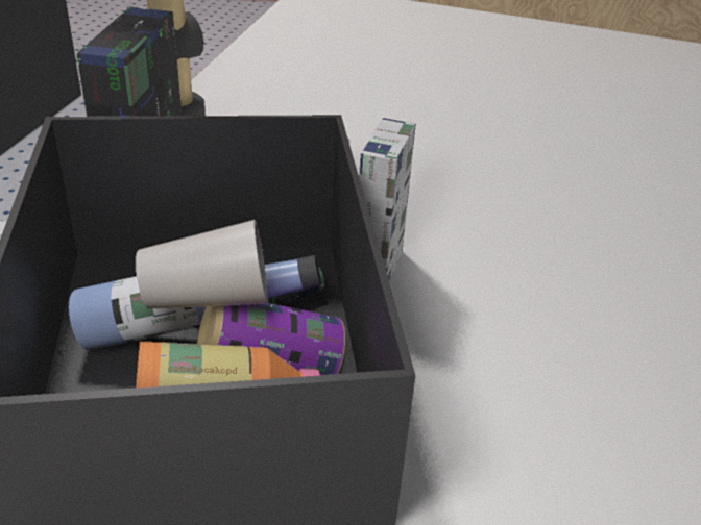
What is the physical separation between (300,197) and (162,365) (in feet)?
1.204

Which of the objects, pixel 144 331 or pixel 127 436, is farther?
pixel 144 331

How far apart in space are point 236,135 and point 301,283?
196 millimetres

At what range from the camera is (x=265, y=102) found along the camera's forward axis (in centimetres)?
125.7

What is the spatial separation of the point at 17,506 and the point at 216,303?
0.206m

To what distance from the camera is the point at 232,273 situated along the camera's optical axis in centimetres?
63.6

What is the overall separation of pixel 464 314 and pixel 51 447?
0.464m

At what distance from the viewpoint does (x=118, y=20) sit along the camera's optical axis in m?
0.909

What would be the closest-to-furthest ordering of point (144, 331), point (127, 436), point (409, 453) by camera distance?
point (127, 436) → point (409, 453) → point (144, 331)

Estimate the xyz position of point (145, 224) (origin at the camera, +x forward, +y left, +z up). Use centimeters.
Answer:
(89.4, 22.9, 4.3)

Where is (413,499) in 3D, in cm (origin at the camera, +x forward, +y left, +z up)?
(65.7, -5.3, -19.9)

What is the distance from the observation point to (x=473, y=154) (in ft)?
3.787

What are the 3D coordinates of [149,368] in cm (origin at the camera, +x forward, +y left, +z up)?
(57.1, 14.3, -7.6)

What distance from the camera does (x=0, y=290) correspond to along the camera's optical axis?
2.009 feet

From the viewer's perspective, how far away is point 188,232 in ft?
2.980

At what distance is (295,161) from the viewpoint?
2.862 ft

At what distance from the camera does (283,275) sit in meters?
0.749

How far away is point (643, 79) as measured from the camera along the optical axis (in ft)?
4.675

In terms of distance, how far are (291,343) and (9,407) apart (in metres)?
0.249

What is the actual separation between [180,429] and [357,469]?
13.5 centimetres

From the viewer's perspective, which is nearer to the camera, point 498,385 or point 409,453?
point 409,453

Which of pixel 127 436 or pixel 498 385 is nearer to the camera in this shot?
pixel 127 436

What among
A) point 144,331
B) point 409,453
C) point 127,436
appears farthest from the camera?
point 144,331
